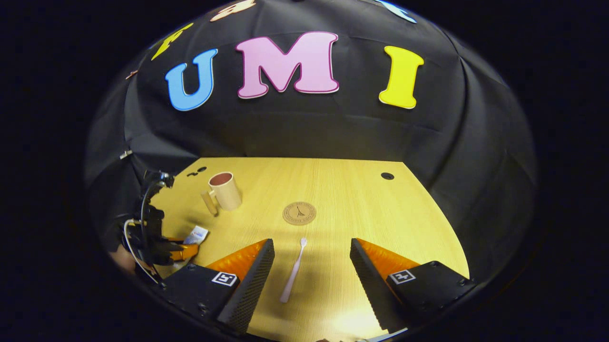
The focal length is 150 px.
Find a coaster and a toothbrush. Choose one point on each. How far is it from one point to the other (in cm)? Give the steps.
Coaster: pixel (299, 213), depth ~ 39.7 cm
Toothbrush: pixel (294, 270), depth ~ 24.4 cm
Gap in the image plane ~ 9.8 cm
Depth gap = 39.7 - 24.4 = 15.3 cm
Straight-line distance = sqrt(gap in the image plane**2 + depth gap**2) = sqrt(9.8**2 + 15.3**2) = 18.2 cm
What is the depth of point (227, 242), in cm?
29.9
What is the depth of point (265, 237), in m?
0.323
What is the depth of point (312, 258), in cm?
27.3
